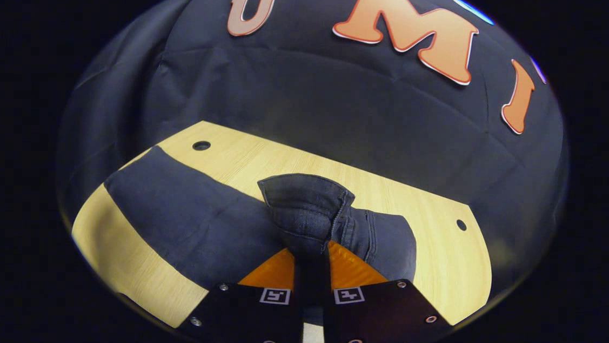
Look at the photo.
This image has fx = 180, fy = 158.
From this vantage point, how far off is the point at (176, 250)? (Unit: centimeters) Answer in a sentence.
From the viewpoint of this photo, the point at (176, 250) is 18.3 centimeters away.
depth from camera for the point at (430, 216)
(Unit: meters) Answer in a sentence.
From where the picture was taken, the point at (430, 216) is about 0.400 meters away.
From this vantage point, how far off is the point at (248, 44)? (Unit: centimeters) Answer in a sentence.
The point at (248, 44) lies at roughly 38.1 centimeters from the camera.
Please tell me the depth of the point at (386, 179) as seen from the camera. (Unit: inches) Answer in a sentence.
The estimated depth of the point at (386, 179) from the camera is 20.1 inches.
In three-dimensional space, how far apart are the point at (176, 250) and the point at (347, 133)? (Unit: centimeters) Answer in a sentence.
As the crow flies, the point at (176, 250) to the point at (347, 133) is 49.5 centimeters.
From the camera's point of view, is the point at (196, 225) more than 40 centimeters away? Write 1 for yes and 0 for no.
0
